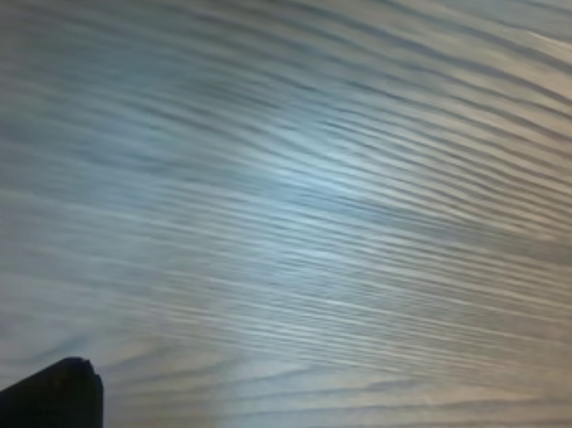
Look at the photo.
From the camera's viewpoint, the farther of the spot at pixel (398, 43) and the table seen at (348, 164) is the table seen at (348, 164).
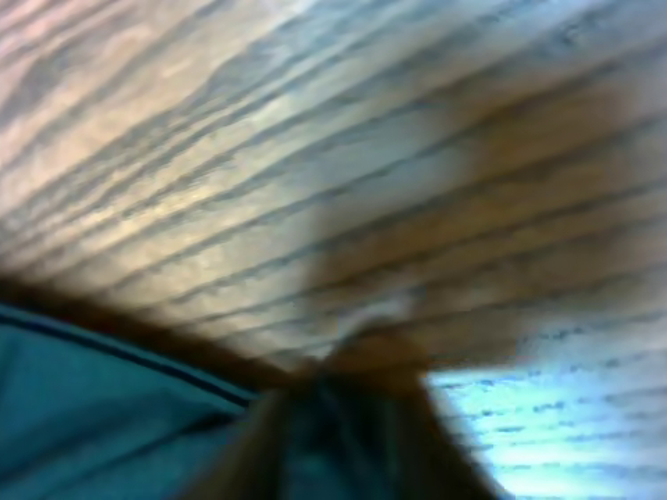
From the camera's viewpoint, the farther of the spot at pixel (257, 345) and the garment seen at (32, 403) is the garment seen at (32, 403).
